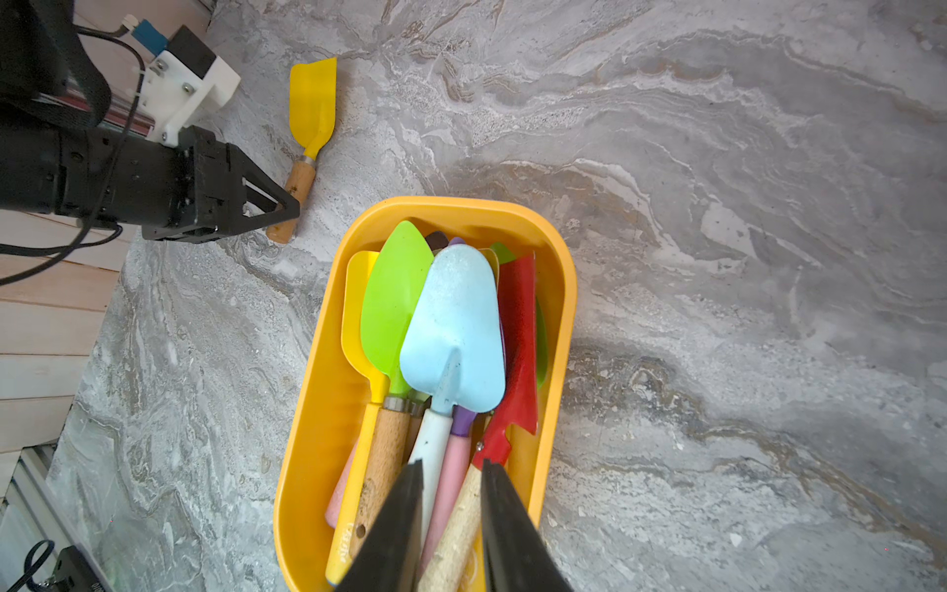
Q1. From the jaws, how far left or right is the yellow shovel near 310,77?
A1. Looks like 0.156 meters left.

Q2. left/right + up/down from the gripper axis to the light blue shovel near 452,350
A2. Shift 0.003 meters left and 0.038 meters down.

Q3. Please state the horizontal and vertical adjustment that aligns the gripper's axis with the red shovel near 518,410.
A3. The gripper should go 0.034 meters right and 0.048 meters down.

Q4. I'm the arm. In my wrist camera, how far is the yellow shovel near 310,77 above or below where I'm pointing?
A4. Shift 0.122 meters up to line up.

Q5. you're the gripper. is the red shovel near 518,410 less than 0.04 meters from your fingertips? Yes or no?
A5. no

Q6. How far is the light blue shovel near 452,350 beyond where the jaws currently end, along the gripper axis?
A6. I'd say 0.111 meters.

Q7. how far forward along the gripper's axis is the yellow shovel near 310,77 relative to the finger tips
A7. I'd say 0.348 meters.

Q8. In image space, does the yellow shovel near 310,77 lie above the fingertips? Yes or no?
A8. Yes.

